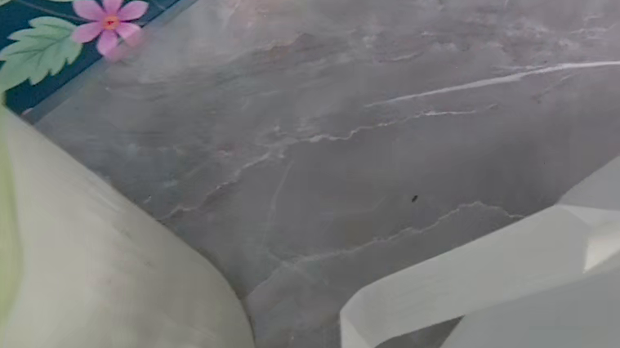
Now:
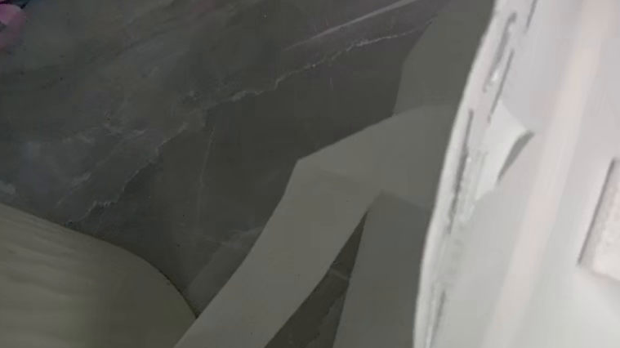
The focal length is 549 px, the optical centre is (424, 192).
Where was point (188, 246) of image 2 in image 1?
[252, 260]
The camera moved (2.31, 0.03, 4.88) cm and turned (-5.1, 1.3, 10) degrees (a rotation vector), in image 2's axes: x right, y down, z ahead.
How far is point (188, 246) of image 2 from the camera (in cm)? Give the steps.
Match in image 1: (252, 260)
Lens distortion: small
Without the rotation = (252, 260) rotated by (5.1, -1.3, -10) degrees = (250, 241)
Disparity in x = 250 − 188 = 62 px
Pixels from centre = 250 − 424 = -174 px
Depth = (focal length × move right − pixels from centre × move ahead) / disparity = (549 × 2.31 − (-174) × 4.88) / 62 = (1268.19 − (-849.12)) / 62 = 2117.31 / 62 = 34.2 cm
